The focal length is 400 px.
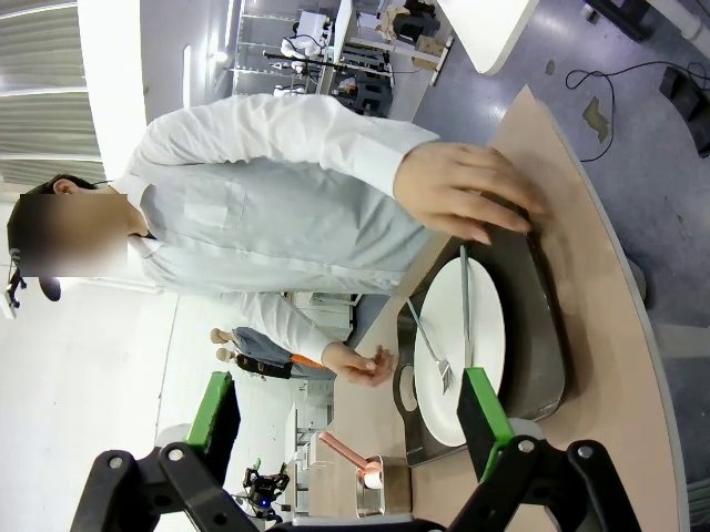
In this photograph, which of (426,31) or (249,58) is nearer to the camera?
(426,31)

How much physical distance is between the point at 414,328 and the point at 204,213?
1.428 feet

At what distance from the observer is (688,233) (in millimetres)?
875

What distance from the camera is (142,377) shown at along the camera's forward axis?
4627 millimetres

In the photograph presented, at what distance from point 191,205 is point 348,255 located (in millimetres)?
320

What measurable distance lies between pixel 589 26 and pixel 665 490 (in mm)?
1784

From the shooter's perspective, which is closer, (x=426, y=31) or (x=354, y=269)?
(x=354, y=269)

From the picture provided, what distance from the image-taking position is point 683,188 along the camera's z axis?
0.891 meters

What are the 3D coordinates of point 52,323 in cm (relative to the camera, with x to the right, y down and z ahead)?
(-417.8, 68.0, 438.4)

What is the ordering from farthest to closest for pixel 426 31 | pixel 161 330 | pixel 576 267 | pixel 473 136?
pixel 161 330 > pixel 426 31 > pixel 473 136 > pixel 576 267

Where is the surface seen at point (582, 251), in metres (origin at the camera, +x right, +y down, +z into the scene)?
(0.217, -0.022, 0.341)

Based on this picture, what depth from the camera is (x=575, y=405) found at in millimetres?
319

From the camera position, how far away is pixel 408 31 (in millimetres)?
2787

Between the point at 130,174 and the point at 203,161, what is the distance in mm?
169

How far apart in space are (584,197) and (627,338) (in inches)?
5.73

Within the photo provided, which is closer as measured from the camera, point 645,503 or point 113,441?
point 645,503

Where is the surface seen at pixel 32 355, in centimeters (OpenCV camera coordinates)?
(-431.5, 108.9, 403.2)

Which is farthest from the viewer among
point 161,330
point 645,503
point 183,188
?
point 161,330

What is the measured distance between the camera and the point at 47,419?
374.1 centimetres

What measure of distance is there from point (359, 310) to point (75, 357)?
12.541 ft

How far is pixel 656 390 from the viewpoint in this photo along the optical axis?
0.235m

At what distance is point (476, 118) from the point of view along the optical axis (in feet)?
7.368

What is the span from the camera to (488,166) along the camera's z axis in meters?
0.368
